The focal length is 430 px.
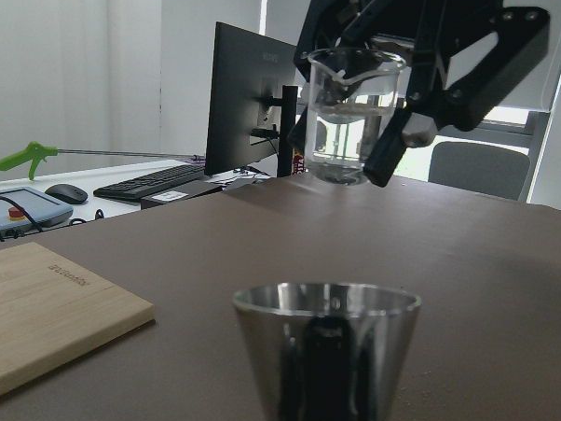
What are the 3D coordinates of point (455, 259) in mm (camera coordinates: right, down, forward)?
(283, 79, 699)

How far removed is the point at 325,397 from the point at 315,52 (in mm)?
170

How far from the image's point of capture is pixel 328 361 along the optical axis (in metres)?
0.124

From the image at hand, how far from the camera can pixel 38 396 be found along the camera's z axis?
336 mm

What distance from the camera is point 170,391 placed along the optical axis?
0.355m

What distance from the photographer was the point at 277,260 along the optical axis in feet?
2.069

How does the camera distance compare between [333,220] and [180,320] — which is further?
[333,220]

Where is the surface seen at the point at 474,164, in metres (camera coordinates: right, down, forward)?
(0.944, -0.222, 2.105)

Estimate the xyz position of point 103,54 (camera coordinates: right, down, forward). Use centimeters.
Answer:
(-98.7, -87.1, 244.0)

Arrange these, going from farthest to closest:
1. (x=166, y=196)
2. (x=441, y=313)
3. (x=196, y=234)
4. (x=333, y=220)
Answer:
(x=166, y=196), (x=333, y=220), (x=196, y=234), (x=441, y=313)

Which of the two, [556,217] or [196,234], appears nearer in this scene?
[196,234]

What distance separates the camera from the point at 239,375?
382mm

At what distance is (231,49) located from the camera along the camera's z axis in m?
0.922

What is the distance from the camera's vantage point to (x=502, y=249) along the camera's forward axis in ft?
2.507

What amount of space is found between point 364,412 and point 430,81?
0.162 m

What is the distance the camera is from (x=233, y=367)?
15.45 inches

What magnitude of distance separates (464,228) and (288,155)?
496mm

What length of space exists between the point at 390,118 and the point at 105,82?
258.6 cm

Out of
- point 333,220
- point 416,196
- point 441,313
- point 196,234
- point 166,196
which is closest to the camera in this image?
point 441,313

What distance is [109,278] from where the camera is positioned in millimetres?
532

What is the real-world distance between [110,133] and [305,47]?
8.301 ft

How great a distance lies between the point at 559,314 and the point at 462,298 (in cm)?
11.9

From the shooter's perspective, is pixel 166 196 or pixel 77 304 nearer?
pixel 77 304
